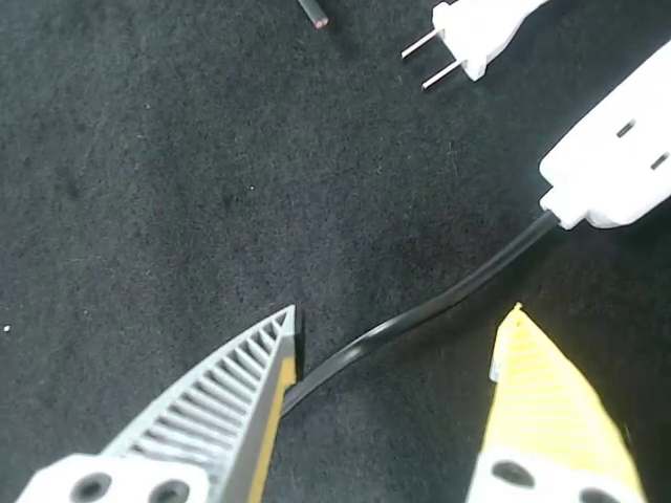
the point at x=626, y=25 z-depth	5.5 in
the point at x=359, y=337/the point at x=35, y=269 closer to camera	the point at x=359, y=337
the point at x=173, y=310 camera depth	6.4 in
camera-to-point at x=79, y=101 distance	7.0 in
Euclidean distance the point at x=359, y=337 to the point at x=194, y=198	2.9 in
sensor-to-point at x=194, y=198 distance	6.5 in
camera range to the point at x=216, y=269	6.3 in
